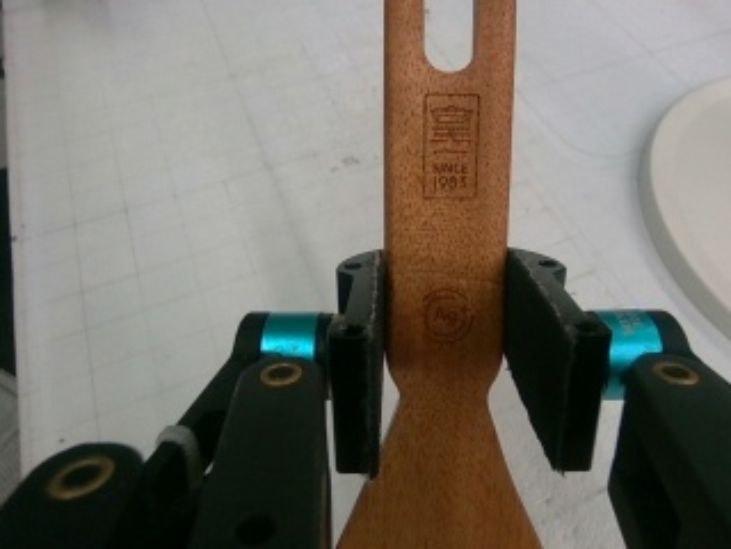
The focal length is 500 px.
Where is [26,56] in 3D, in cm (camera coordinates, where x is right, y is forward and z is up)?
(-20.6, 31.3, 13.3)

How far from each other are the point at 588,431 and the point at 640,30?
0.34 metres

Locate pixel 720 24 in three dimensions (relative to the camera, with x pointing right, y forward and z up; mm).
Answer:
(238, 316, 168)

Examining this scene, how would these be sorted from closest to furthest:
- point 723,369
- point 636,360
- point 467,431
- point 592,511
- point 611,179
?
point 636,360
point 467,431
point 592,511
point 723,369
point 611,179

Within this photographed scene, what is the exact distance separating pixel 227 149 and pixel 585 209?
0.607 ft

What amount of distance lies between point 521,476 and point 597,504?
0.03 metres

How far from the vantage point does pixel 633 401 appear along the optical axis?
6.5 centimetres

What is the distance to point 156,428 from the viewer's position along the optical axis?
188 millimetres

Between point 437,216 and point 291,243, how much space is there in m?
0.15

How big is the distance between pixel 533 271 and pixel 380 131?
19.9 cm

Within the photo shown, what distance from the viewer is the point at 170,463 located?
0.06m

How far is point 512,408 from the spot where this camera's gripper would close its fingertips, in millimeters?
95

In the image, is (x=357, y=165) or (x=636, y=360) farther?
(x=357, y=165)

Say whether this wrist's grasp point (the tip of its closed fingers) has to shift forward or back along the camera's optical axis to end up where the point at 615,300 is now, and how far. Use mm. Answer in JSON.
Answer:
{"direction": "forward", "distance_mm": 97}

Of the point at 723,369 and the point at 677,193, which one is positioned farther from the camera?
the point at 677,193

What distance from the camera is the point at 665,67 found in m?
0.29

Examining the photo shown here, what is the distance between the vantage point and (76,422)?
0.626ft

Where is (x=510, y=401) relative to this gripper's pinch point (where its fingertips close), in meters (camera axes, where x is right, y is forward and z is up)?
(0.040, 0.075, -0.042)

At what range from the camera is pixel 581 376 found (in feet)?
0.23

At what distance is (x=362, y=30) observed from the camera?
320 mm

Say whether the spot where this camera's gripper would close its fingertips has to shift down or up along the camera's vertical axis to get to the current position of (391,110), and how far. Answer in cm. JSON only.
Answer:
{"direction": "up", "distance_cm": 3.6}

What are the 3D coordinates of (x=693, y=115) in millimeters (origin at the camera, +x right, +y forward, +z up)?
(174, 251, 84)

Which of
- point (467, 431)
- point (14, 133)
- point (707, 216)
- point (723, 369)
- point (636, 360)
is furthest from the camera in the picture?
point (14, 133)

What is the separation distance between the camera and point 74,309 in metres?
0.22

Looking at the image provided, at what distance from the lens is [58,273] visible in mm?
227

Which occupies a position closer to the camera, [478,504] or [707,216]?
[478,504]

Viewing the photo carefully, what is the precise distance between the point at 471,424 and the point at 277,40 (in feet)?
0.97
